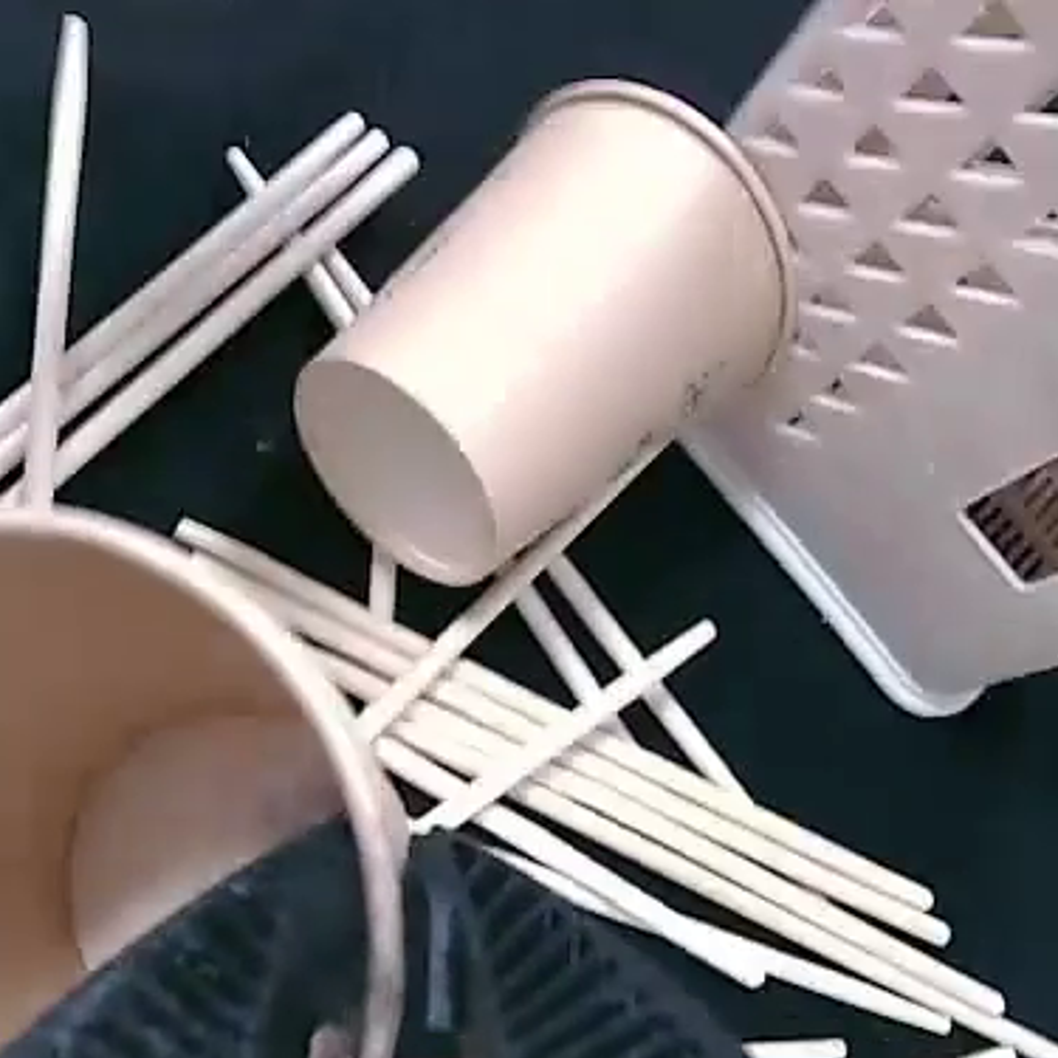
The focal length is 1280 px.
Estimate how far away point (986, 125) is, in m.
0.21
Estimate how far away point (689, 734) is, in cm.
28.9
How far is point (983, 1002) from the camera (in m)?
0.30
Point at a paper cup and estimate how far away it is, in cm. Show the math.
Position in the image: (599, 294)
Edges: (379, 542), (735, 146)
Apparent size = √((735 − 379)² + (542 − 146)²) = 532 px
Physical size ≈ 10.1 cm
Depth = focal length × physical size / apparent size = 1280 × 10.1 / 532 = 24.3 cm
